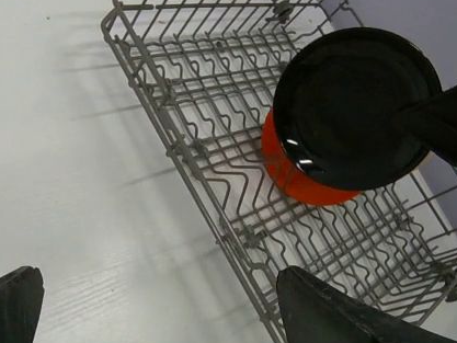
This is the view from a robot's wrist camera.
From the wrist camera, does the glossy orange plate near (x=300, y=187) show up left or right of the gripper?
right

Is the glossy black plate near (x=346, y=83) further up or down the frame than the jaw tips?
up

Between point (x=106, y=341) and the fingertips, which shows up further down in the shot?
point (x=106, y=341)

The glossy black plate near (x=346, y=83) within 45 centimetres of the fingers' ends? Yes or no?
yes

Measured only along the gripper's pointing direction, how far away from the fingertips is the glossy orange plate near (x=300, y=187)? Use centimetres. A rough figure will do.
28 centimetres

